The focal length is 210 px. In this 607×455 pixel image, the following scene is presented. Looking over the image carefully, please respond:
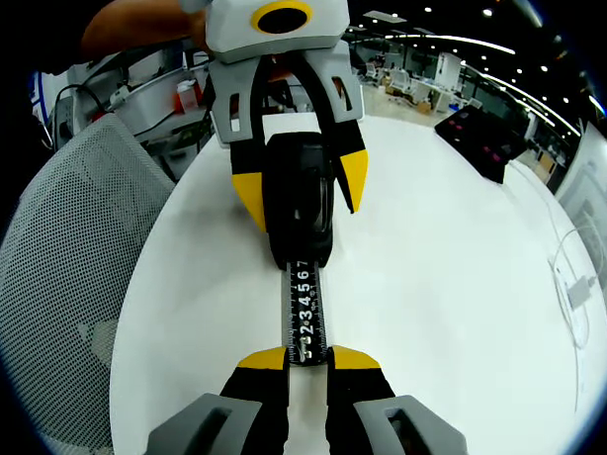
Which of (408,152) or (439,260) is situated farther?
(408,152)

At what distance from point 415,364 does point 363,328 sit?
1.88 inches

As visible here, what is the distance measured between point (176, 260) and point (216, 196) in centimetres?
8.7

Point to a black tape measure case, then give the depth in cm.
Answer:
[299,195], 13.2 cm

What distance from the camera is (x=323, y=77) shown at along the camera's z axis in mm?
112

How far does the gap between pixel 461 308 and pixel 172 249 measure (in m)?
0.27

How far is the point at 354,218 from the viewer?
7.61 inches

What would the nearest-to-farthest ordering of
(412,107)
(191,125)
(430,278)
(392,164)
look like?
(430,278) → (392,164) → (191,125) → (412,107)

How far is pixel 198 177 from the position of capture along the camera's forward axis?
0.26 meters

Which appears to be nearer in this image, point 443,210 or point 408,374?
point 408,374

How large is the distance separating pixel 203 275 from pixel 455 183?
32.6 cm

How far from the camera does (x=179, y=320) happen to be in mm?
130

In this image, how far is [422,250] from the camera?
0.545 feet

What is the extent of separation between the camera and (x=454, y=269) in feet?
0.50

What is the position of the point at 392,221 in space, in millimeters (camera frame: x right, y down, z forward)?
(86, -7, 190)

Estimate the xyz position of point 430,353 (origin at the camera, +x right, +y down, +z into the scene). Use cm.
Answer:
(9.0, 8.8, 10.8)

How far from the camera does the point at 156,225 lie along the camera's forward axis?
0.653 feet

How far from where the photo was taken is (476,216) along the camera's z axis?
7.68 inches
